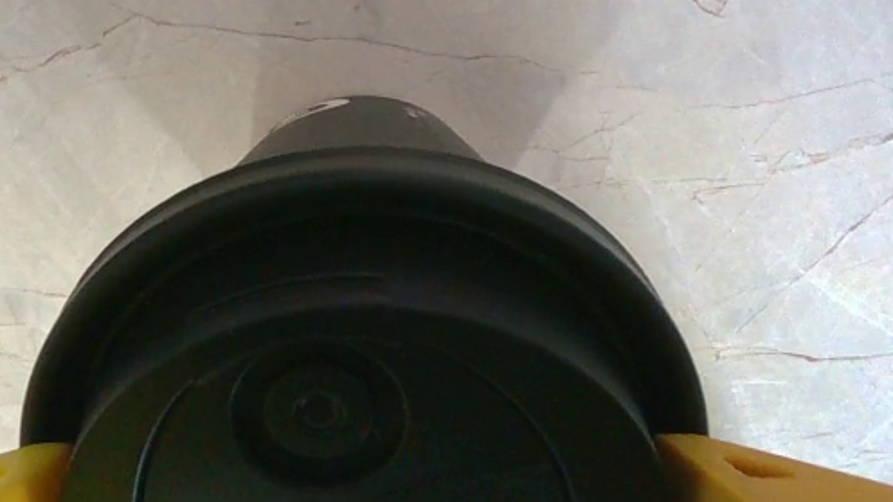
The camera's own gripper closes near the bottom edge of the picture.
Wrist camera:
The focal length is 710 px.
Question: Say the move that gets the fingers lined up with the takeout coffee.
Answer: Left: 0.000m and up: 0.021m

